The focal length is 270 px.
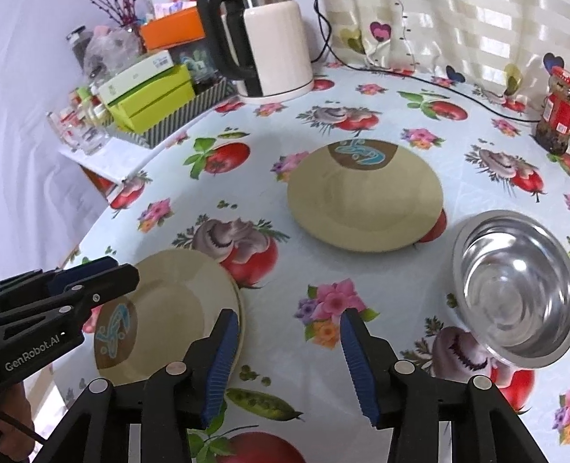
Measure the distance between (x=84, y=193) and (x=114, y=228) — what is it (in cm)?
84.2

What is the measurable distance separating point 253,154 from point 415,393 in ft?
1.062

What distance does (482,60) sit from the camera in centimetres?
32.5

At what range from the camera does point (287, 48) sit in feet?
1.202

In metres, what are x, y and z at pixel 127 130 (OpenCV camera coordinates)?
(-0.319, -0.209, 0.459)

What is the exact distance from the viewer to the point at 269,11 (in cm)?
31.2

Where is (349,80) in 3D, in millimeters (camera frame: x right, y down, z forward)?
(122, -289, 453)

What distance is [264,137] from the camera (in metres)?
0.361

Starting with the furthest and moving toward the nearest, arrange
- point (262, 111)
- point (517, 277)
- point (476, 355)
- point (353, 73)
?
point (353, 73)
point (262, 111)
point (517, 277)
point (476, 355)

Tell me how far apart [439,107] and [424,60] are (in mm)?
150

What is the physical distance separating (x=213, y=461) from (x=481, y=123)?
51.3 centimetres

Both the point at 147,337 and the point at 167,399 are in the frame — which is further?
the point at 147,337

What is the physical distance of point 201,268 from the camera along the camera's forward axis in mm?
225

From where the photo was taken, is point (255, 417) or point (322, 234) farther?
point (322, 234)

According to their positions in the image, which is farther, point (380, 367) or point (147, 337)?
point (147, 337)

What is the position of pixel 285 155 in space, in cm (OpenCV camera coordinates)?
(0.0, -9.3, 32.3)

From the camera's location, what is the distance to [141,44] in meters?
0.543

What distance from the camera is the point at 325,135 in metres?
0.335

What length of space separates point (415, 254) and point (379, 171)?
0.320ft

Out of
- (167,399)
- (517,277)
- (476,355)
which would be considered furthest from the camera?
(517,277)

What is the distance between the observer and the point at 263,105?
432 millimetres

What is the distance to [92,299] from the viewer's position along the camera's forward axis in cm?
12.1

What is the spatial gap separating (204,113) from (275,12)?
24.6 cm
